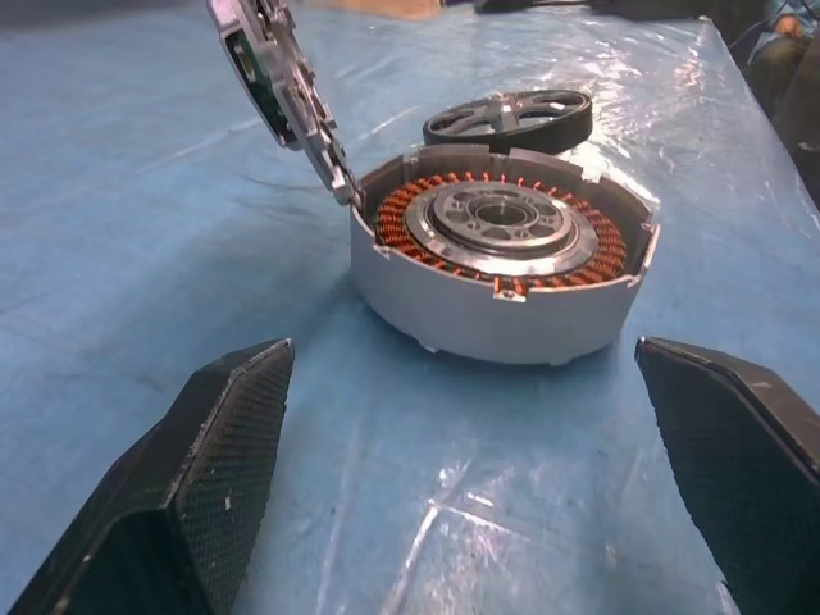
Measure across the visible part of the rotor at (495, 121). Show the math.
Physical span ≈ 8.1 cm
Edges: (426, 121), (592, 121)
Span in pixels = 592 - 426 = 166 px
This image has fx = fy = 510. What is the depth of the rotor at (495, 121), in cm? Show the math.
Depth = focal length * physical span / span in pixels = 510 * 8.1 / 166 = 24.9 cm
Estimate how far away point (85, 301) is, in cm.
15.7
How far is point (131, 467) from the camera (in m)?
0.063
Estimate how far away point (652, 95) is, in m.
0.401
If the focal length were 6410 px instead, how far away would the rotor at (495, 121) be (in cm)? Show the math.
Depth = focal length * physical span / span in pixels = 6410 * 8.1 / 166 = 312.8 cm
